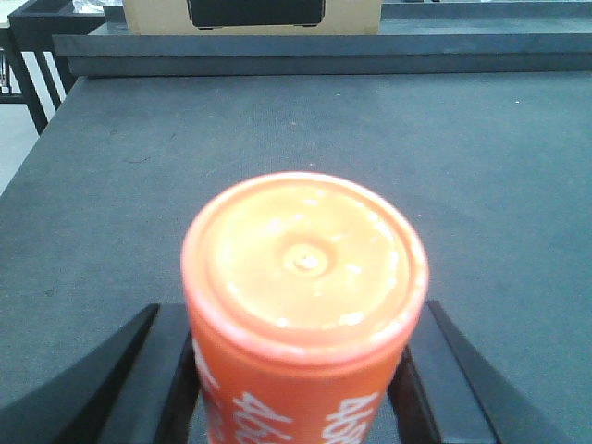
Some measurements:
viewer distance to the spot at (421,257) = 9.6 cm
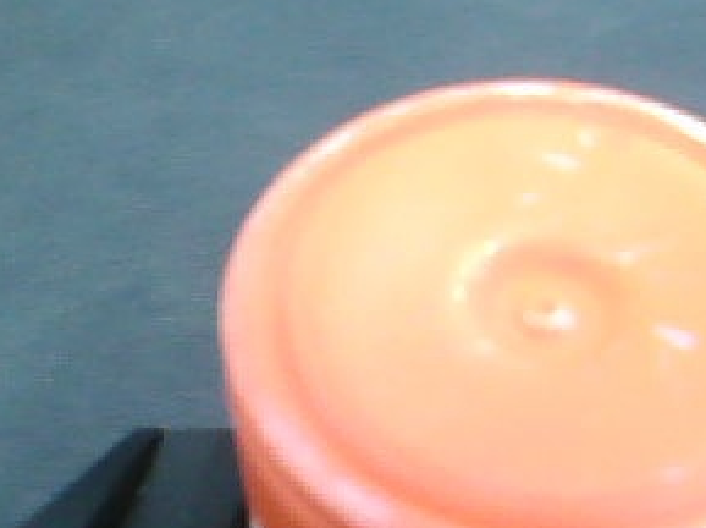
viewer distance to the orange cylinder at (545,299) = 8.7 cm
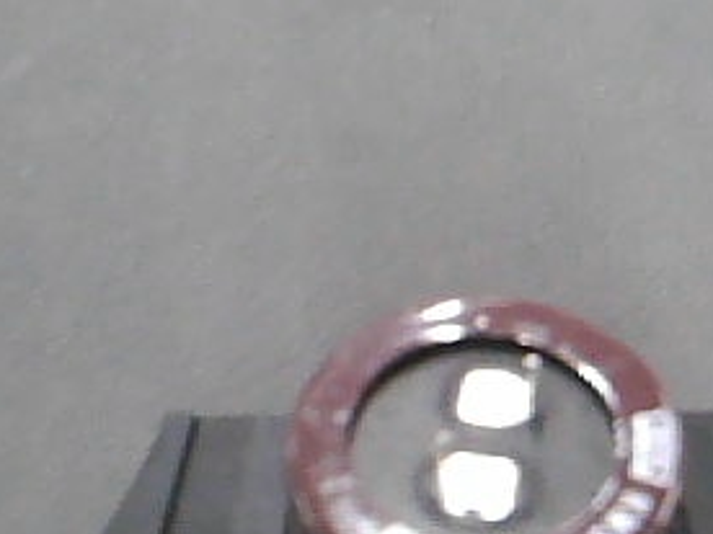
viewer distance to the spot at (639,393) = 9.8 cm
